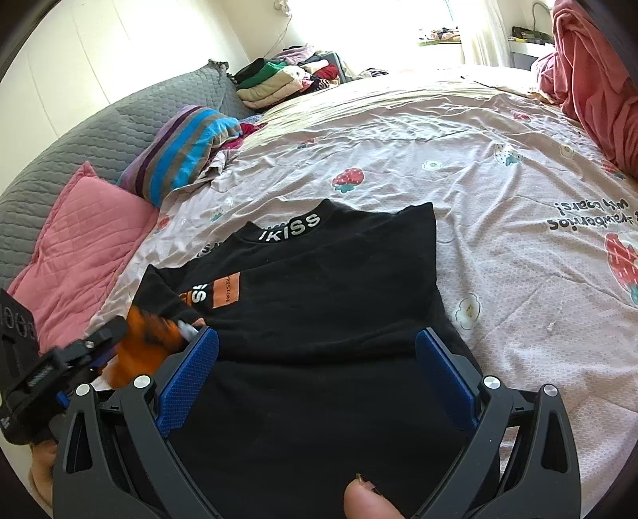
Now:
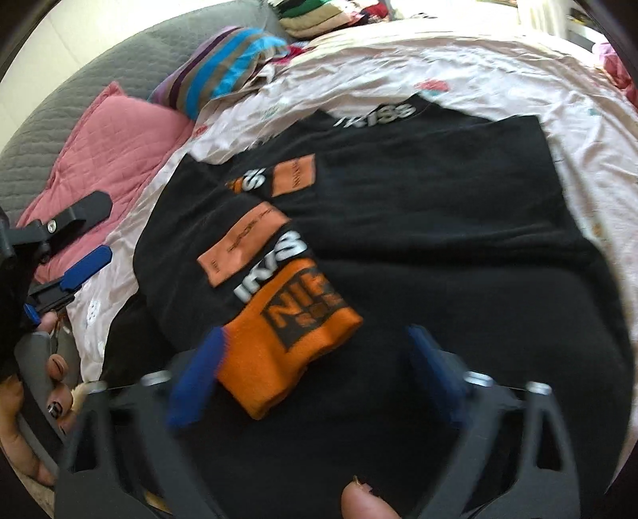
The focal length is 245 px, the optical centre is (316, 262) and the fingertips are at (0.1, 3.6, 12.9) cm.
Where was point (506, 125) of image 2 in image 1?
[394, 224]
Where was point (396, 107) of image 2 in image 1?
[305, 219]
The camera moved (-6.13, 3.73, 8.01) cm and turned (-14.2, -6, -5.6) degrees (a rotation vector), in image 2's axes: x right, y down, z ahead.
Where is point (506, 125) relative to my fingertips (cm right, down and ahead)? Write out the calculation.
Match in image 1: (394, 224)
Lens distortion: too large to triangulate
Estimated depth ≈ 15.5 cm
Right of the camera ≈ 18.4 cm
Down from the camera ≈ -13.3 cm
Offset = (right, down, depth) - fingertips = (18.4, -13.3, 15.5) - (0.1, 3.6, 12.9) = (18.3, -16.9, 2.6) cm
Between the fingers? no
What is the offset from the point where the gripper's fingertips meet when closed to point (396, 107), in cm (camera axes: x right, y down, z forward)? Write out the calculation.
Match in image 1: (305, 219)
Lens distortion: too large to triangulate
Estimated depth ≈ 23.4 cm
Right of the camera ≈ 9.3 cm
Down from the camera ≈ -18.0 cm
Offset = (right, down, depth) - fingertips = (9.3, -18.0, 23.4) - (0.1, 3.6, 12.9) = (9.2, -21.6, 10.5) cm
Between the fingers? no
